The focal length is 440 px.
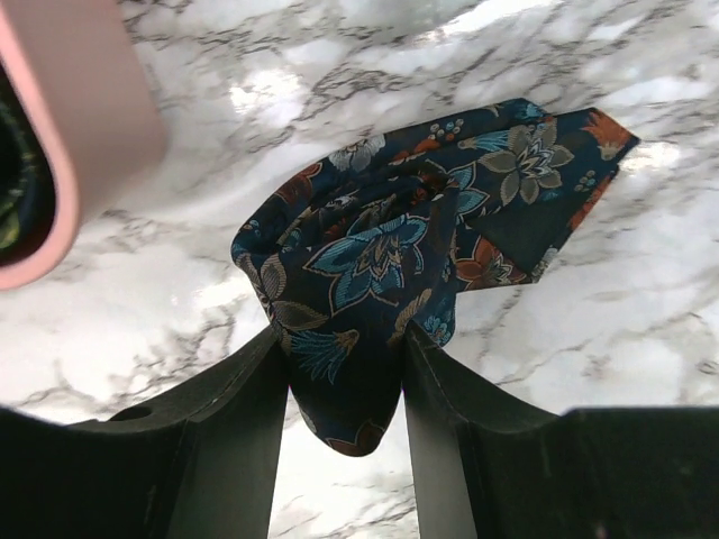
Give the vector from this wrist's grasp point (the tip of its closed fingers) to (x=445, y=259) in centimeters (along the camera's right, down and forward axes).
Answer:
(3.5, -2.4, 0.1)

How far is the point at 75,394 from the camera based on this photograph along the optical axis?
0.731 feet

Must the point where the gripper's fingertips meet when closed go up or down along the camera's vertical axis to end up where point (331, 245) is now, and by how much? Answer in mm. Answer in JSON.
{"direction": "up", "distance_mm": 26}

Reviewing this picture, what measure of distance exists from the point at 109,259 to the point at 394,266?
0.14 metres

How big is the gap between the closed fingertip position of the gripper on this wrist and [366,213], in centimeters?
4.0

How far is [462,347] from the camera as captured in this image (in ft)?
0.72

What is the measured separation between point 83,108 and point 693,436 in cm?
12.8

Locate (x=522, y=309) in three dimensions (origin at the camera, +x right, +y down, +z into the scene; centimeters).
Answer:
(7.8, 1.7, 21.3)

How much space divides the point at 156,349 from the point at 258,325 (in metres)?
0.05

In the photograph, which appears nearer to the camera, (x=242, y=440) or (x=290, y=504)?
(x=242, y=440)

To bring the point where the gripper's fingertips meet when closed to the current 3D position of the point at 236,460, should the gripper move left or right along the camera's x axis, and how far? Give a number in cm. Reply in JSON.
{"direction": "left", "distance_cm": 1.8}

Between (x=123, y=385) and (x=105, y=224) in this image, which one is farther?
(x=123, y=385)

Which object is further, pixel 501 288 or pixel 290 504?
pixel 290 504

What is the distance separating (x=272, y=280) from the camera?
11.2cm

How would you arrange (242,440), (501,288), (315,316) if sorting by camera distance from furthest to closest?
(501,288) > (315,316) > (242,440)

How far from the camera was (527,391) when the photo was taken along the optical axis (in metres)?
0.23

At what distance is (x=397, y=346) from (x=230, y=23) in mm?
133

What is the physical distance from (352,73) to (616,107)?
0.356ft

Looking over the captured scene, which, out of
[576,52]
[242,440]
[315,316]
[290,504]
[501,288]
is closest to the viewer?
[242,440]

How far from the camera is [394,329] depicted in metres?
0.13

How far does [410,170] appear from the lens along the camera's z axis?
0.17 m

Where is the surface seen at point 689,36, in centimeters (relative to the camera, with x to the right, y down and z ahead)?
(12.7, -9.2, 16.9)

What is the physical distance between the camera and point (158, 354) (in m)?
0.22

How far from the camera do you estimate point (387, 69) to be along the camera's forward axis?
16.9 centimetres

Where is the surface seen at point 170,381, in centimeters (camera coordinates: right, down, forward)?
(-9.7, 5.4, 22.2)

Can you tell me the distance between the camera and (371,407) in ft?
0.42
